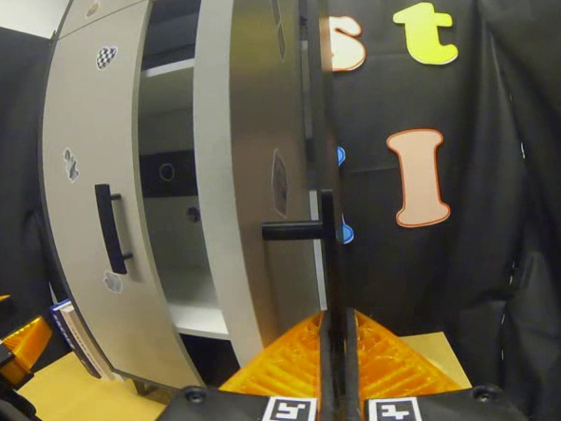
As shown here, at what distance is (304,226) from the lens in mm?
130

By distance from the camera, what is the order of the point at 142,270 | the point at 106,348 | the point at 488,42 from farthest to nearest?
the point at 488,42
the point at 106,348
the point at 142,270

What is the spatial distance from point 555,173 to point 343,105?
2.150 ft

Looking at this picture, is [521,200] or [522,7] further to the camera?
[521,200]

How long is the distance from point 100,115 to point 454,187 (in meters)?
0.93

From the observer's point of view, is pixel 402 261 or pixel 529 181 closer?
pixel 529 181

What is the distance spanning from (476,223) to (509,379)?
2.180ft

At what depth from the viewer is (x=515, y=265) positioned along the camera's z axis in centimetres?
75.0

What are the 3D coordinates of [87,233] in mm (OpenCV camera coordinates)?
(-330, 51, 446)

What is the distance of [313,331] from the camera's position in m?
0.12

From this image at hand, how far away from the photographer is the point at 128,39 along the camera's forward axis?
14.52 inches

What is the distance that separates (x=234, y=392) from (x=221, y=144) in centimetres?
8.4

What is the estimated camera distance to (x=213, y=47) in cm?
8.9

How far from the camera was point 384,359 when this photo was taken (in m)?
0.09

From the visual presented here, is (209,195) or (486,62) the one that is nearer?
(209,195)

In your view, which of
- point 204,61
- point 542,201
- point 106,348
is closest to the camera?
point 204,61

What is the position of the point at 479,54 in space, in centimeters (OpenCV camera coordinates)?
(64.0, -58.6, 73.2)

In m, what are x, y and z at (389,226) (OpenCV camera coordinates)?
(0.331, 0.060, 0.893)

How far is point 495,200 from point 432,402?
37.12 inches

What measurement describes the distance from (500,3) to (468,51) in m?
0.24

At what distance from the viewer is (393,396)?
0.220ft

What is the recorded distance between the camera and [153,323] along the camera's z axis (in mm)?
447

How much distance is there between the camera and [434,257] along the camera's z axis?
0.88 metres
